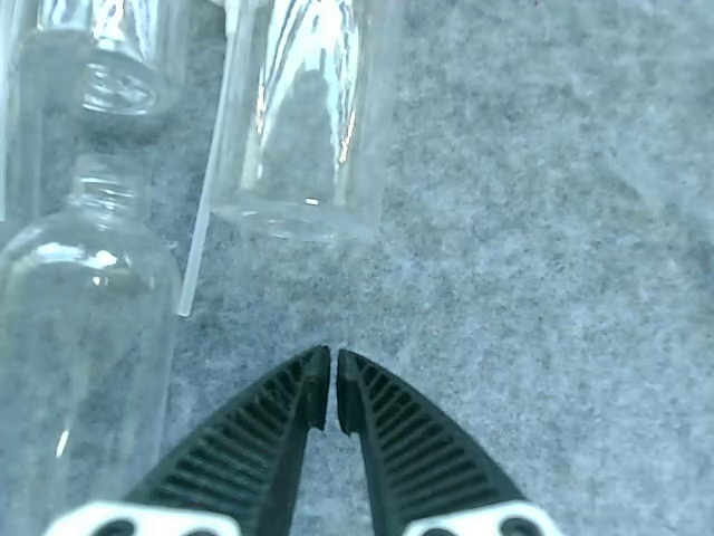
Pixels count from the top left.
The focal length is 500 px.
distance from the wide bottle at pixel 83,300 to the spot at pixel 395,65 is roughly 0.11 m
The wide bottle at pixel 83,300 is at a depth of 0.14 m.
The distance from the camera to the spot at pixel 638,329 comes out to 0.13 m.
The actual distance between the spot at pixel 325,338 and the spot at pixel 638,329 is close to 0.08 m.
